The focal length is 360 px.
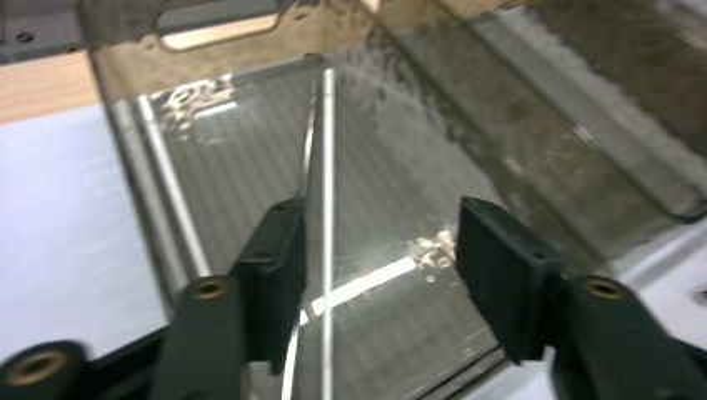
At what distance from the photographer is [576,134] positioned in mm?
184

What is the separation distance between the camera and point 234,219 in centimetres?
21.6

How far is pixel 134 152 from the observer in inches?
7.66

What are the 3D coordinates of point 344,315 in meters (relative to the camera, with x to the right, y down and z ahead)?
(-0.005, 0.061, 0.192)

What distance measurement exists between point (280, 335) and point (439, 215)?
175mm

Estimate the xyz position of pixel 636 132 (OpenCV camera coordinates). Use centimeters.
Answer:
(23.3, -5.6, 29.5)

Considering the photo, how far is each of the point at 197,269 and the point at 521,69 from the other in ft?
1.041

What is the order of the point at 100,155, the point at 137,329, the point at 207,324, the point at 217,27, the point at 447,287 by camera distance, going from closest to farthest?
the point at 207,324
the point at 137,329
the point at 447,287
the point at 100,155
the point at 217,27

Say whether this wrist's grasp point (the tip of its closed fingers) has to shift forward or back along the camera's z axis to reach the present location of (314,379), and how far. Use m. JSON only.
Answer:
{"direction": "forward", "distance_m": 0.056}

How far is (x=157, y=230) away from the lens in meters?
0.168

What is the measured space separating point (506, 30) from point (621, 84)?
0.121 m

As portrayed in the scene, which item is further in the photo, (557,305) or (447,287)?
(447,287)

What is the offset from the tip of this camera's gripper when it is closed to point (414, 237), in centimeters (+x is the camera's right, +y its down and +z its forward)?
(2.8, 1.5, 11.0)

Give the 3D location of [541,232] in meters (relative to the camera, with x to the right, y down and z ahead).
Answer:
(0.085, 0.015, 0.163)

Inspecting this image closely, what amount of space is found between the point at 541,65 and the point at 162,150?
12.99 inches

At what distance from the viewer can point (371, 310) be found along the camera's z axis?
7.70 inches

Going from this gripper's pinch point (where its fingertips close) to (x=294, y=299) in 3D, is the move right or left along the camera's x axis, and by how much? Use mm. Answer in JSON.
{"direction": "left", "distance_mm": 23}

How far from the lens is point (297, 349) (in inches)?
6.92

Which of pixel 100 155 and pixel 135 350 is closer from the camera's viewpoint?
pixel 135 350

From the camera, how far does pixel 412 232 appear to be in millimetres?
225

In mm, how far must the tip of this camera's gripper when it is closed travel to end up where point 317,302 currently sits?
97

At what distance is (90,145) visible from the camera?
235 millimetres

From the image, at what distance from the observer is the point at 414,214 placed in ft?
0.762

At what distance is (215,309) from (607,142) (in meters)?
0.331

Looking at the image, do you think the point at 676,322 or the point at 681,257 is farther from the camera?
the point at 681,257

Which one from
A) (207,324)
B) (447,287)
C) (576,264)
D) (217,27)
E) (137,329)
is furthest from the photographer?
(217,27)

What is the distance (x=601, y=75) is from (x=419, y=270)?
246mm
